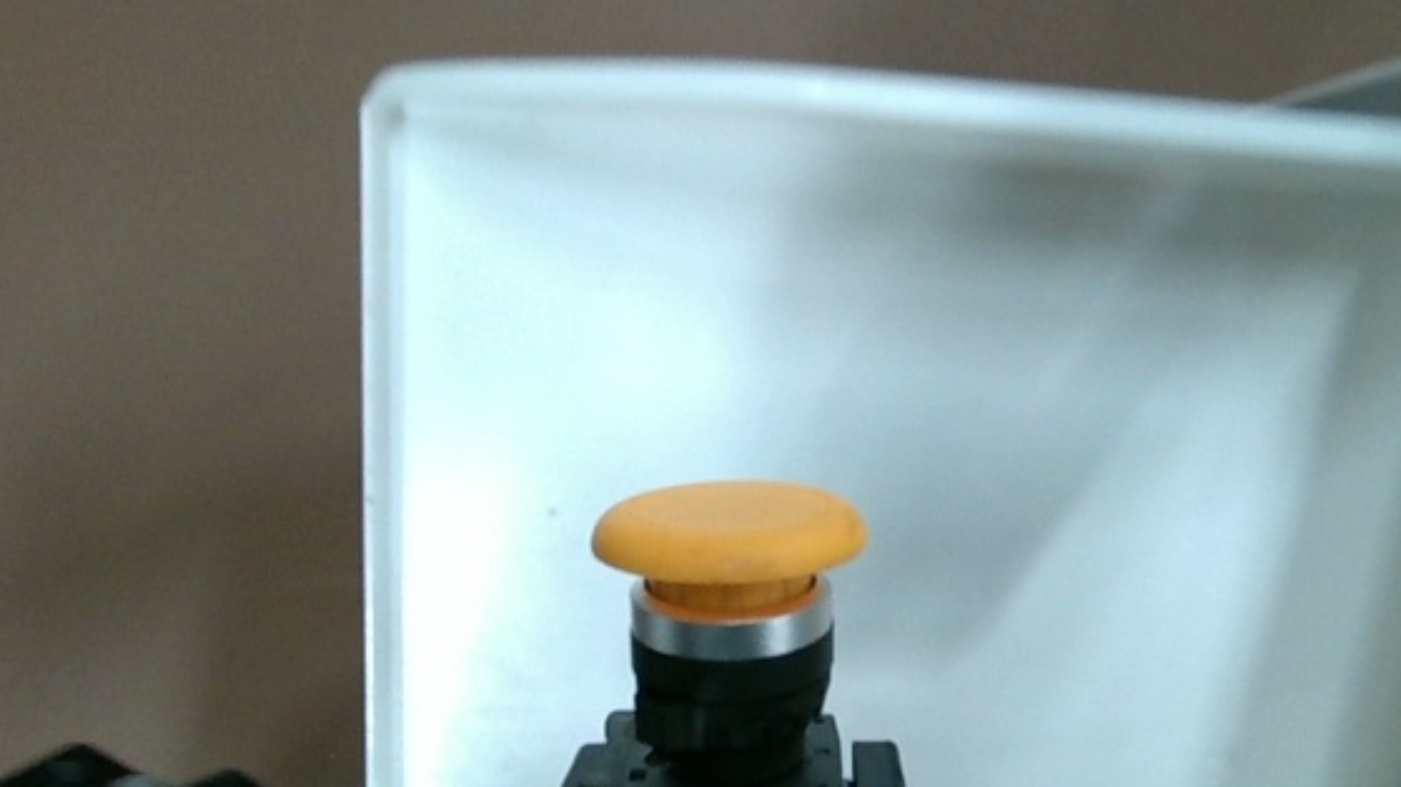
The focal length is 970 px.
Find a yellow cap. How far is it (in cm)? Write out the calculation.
Location: (713, 547)
Opposite edges: (592, 547), (860, 547)
Span in the image = 860 - 592 = 268 px
True span ≈ 3.9 cm
Distance = focal length * true span / span in the image = 970 * 3.9 / 268 = 14.1 cm
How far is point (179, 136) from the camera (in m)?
0.389
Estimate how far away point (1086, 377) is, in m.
0.196
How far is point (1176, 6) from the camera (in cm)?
37.5
